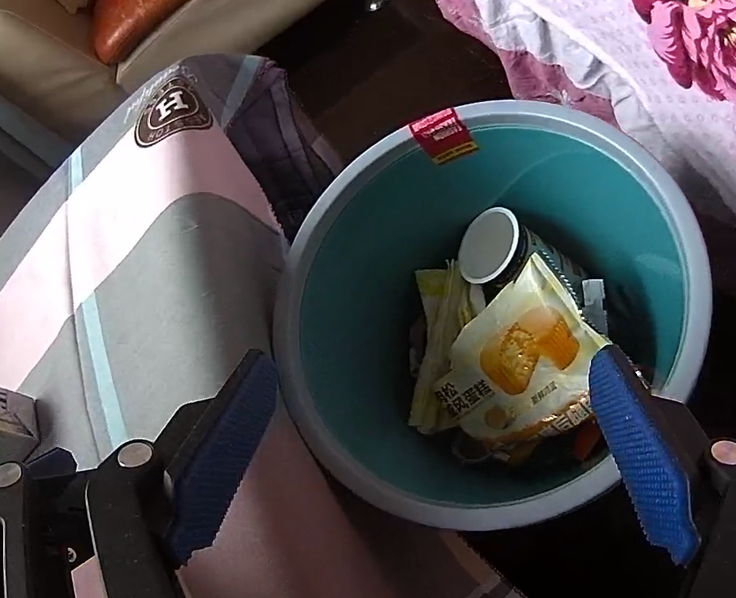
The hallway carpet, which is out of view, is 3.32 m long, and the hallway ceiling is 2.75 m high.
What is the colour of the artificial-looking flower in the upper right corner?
The flower is pink.
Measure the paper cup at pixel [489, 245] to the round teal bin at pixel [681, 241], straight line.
Approx. 159mm
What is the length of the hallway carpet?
The hallway carpet is 3.32 m long.
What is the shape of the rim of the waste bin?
Circular
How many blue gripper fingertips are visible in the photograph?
Two fingertips
